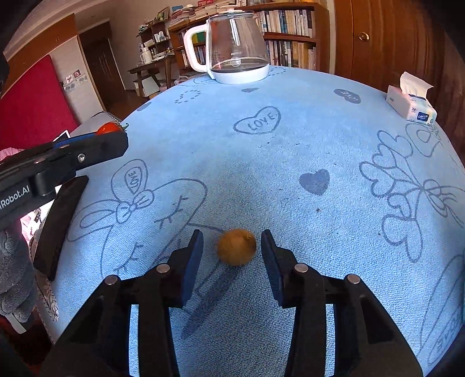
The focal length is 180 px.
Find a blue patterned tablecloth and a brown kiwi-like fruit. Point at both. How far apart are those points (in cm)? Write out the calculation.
Blue patterned tablecloth: at (291, 151), depth ≈ 19.6 cm
Brown kiwi-like fruit: at (237, 246), depth ≈ 11.6 cm
Offset across the image ≈ 10.6 cm
Depth offset = 19.6 - 11.6 = 8.0 cm
Straight-line distance = sqrt(offset across the image^2 + depth offset^2) = sqrt(10.6^2 + 8.0^2) = 13.3 cm
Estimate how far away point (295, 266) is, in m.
0.07
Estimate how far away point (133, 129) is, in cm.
28.7
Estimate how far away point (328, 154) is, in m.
0.18
